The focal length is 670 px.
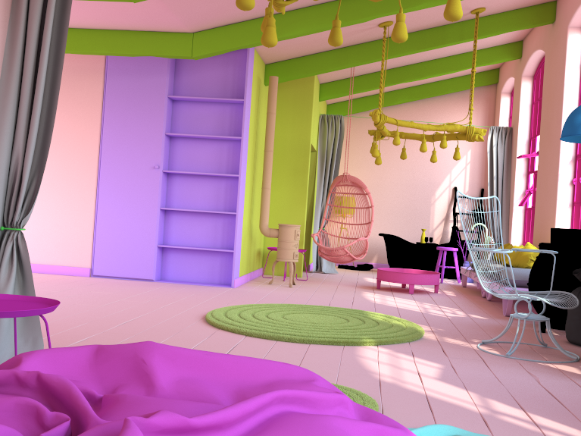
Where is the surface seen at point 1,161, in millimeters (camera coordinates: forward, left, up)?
(3795, 1617, 315)

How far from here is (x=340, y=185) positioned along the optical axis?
1011 centimetres

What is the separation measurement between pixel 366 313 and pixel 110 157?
4.02m

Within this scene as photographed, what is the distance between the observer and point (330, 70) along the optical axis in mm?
9523

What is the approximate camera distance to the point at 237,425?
1688 millimetres

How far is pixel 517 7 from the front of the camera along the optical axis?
9.10 meters

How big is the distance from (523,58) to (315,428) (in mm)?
10458

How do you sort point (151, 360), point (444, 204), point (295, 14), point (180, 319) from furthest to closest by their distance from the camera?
point (444, 204) > point (295, 14) > point (180, 319) > point (151, 360)

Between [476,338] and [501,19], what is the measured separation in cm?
527

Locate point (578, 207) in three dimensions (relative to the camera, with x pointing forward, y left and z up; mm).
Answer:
(8282, -3578, 132)

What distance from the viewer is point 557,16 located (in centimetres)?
899

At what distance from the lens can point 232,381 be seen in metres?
2.14

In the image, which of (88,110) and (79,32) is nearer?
(79,32)

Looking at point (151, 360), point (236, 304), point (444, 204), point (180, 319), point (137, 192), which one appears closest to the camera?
point (151, 360)

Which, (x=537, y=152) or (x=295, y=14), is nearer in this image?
(x=295, y=14)

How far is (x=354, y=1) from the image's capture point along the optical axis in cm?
740

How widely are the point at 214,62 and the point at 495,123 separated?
6745 mm

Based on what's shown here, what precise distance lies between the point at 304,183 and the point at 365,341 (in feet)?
18.4

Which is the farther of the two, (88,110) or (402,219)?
(402,219)

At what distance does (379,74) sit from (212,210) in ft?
14.4

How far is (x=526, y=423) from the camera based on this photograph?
129 inches

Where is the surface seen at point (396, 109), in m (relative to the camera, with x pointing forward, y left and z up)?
(13.52, -2.14, 2.19)

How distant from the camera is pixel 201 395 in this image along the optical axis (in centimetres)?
203
